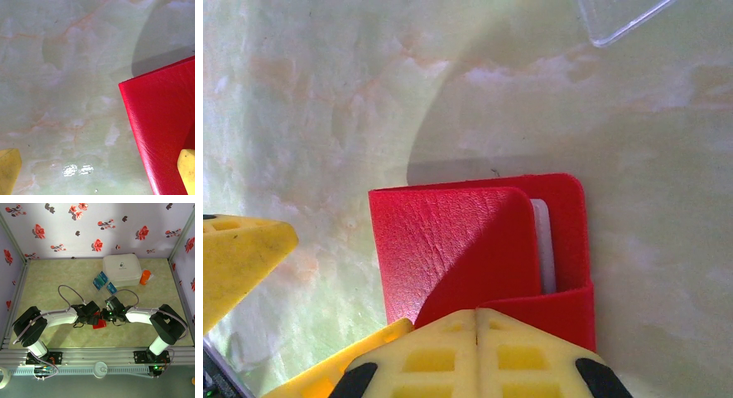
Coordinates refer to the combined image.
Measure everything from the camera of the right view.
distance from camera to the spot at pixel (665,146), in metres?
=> 0.076 m
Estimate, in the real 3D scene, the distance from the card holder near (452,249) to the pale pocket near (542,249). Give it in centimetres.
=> 2.9 cm
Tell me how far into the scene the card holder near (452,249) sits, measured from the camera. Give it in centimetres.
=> 10.3 cm
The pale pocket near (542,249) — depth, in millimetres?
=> 91 mm
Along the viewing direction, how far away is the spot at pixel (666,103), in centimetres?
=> 7.5 cm
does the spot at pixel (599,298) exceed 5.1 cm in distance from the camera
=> Yes
